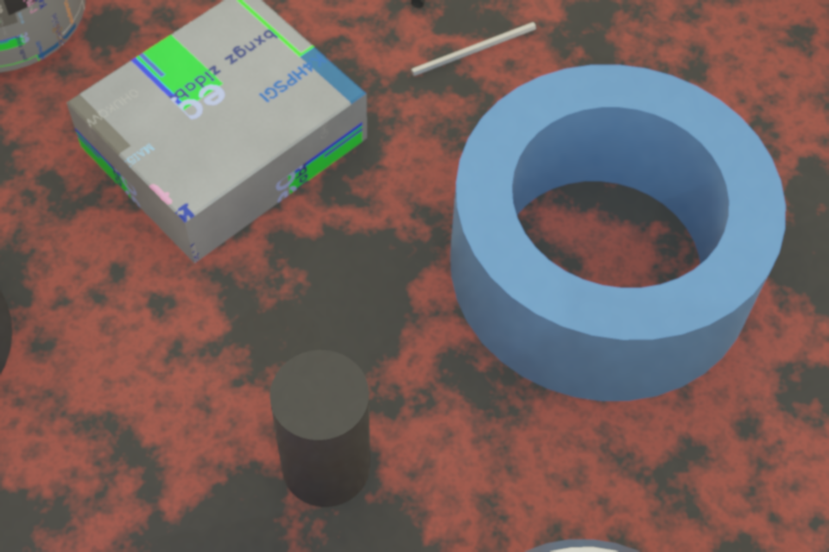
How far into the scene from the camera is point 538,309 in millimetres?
451

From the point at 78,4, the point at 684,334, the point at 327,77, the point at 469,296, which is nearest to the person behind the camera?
the point at 684,334

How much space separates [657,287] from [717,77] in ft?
0.47

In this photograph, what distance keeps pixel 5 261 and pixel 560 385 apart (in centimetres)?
21.3

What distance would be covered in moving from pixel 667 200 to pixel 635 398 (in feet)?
0.28

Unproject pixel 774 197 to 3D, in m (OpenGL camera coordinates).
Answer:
(0.126, 0.027, -0.475)

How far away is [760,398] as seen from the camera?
0.49 meters

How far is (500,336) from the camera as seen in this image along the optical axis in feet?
1.58

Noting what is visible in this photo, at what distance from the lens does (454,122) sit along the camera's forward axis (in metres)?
0.55

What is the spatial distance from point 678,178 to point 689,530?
0.435ft

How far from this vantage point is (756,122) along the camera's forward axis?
21.70 inches

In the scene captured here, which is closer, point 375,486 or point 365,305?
point 375,486

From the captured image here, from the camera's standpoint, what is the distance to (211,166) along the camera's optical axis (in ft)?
1.63

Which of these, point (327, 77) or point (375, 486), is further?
point (327, 77)

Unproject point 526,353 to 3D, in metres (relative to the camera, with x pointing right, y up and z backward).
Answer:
(0.039, -0.027, -0.476)

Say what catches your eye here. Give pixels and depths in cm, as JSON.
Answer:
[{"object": "box", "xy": [219, 122], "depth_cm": 50.8}]

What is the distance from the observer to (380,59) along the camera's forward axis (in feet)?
1.85

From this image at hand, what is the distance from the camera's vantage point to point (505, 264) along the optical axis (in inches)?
18.08
